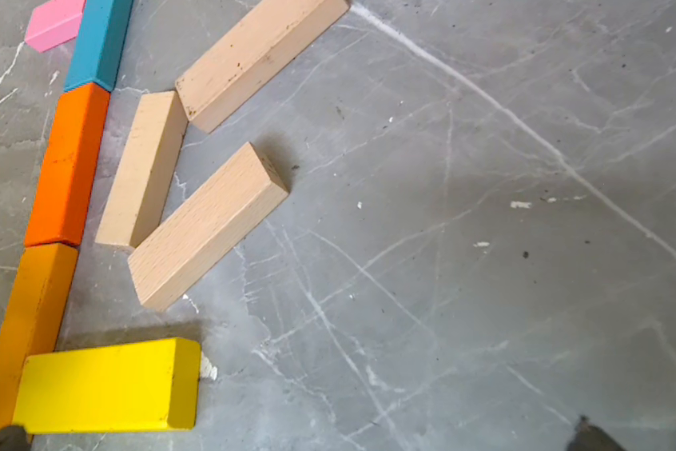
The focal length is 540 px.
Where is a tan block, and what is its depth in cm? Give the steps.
Position in the image: (206, 229)
Edge pixels: (137, 293), (268, 168)
Size in pixels = sqrt((268 - 137)**2 + (293 - 168)**2) = 181 px
Real size ~ 7.7 cm
Depth = focal length * real size / size in pixels = 540 * 7.7 / 181 = 23.0 cm
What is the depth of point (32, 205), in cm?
32.7
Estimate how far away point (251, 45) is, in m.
0.258
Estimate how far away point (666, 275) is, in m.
0.152
